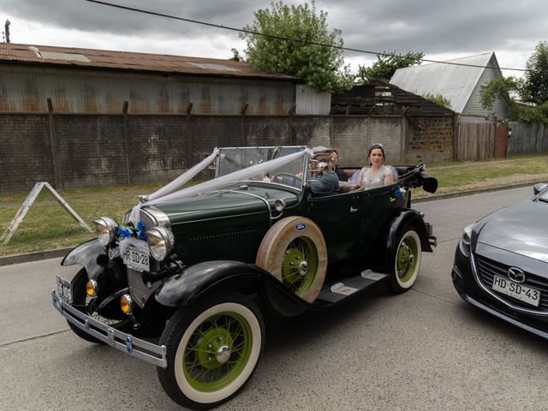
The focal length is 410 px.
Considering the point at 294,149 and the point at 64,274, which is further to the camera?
the point at 64,274

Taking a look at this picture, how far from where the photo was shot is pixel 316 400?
267 centimetres

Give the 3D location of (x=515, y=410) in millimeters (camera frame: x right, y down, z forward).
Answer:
(1487, 1265, 2529)

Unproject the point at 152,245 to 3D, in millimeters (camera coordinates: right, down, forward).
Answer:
(-818, 269, 2768)

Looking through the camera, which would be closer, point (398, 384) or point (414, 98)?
point (398, 384)

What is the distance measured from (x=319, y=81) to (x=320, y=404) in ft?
51.0

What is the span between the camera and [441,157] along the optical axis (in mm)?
20516

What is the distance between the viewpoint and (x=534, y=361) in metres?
3.10

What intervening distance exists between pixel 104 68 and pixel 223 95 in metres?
4.21

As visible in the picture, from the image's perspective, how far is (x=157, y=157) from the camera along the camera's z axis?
43.5 ft

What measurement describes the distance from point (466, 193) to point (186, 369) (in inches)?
445

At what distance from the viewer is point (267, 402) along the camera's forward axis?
8.77ft

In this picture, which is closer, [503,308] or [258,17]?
[503,308]

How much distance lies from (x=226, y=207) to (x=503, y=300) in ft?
7.95

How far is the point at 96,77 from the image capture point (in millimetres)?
13133

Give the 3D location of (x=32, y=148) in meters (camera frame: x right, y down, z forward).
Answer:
(-6.82, -1.61, 11.56)

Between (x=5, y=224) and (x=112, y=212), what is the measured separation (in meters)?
1.95

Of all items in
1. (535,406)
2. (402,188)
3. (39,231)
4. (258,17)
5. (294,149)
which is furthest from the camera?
(258,17)

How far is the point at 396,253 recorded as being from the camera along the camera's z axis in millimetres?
4422

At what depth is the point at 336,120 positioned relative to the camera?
653 inches

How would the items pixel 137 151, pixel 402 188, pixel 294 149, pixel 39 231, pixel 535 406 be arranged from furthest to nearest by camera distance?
pixel 137 151 > pixel 39 231 > pixel 402 188 > pixel 294 149 > pixel 535 406

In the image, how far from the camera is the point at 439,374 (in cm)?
293

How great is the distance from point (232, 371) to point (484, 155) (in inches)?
919
